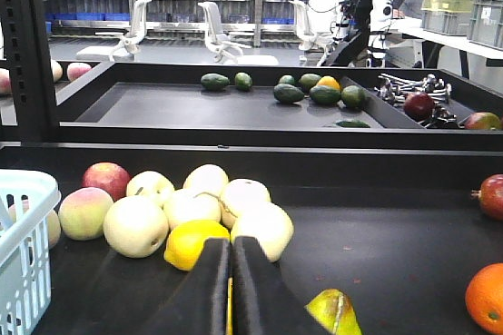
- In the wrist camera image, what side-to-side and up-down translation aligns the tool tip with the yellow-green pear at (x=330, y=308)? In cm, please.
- 9.5cm right, 20.3cm down
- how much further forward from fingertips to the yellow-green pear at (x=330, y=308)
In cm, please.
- 23.1cm
